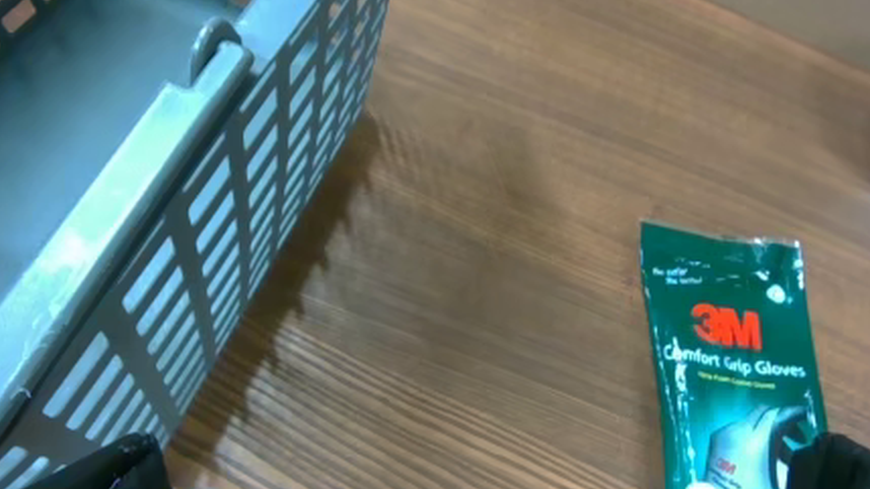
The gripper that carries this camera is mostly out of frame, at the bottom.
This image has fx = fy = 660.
I need the approach-axis distance from the fingertips to the packet at <741, 406>. Use meters. Just the number. 0.284
Sideways move to line up with the packet at <741, 406>, please. Use meters. right: 0.173
